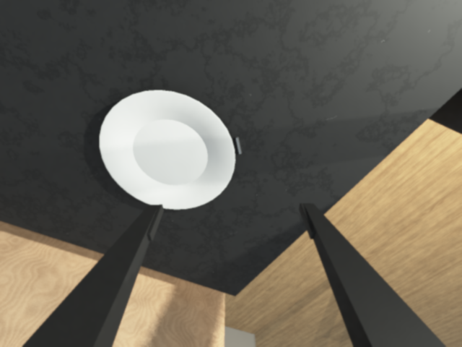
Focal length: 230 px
Does point (23, 96) appear on the left or right relative to the tool tip? Answer in a sentence.
Horizontally, point (23, 96) is offset from the gripper to the left.
Find the left/right offset of the driver bit relative to the tips of the gripper. Answer in a sentence.
The lateral offset of the driver bit from the gripper fingertips is 14 mm to the right.
How far are the pincers' tips from the plate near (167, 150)? Answer in a sentence.
The gap from the gripper tips to the plate is around 280 mm.
Compute the x-y correction (gripper frame, no approach) needed to point the gripper at point (110, 30). Answer in a sentence.
The sideways and vertical offset from the gripper's axis to point (110, 30) is 165 mm to the left and 107 mm up.
